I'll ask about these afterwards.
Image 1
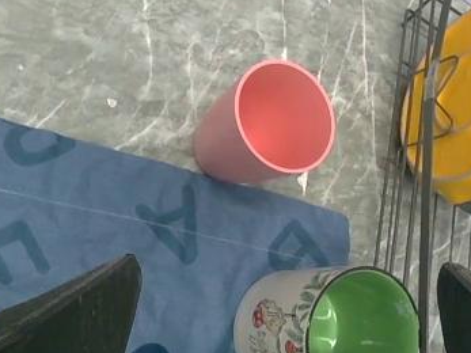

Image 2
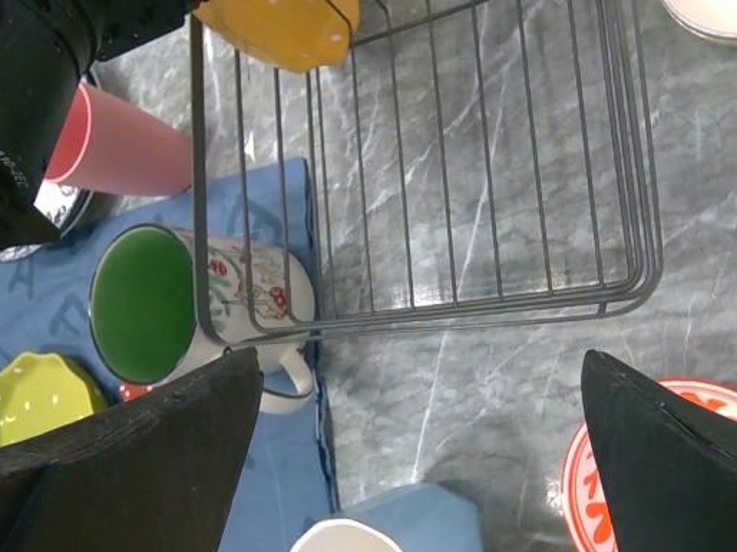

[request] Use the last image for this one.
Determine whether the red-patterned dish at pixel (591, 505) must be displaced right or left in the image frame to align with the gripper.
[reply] Left.
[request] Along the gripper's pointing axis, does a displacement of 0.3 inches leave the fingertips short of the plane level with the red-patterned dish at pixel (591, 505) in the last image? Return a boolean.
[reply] True
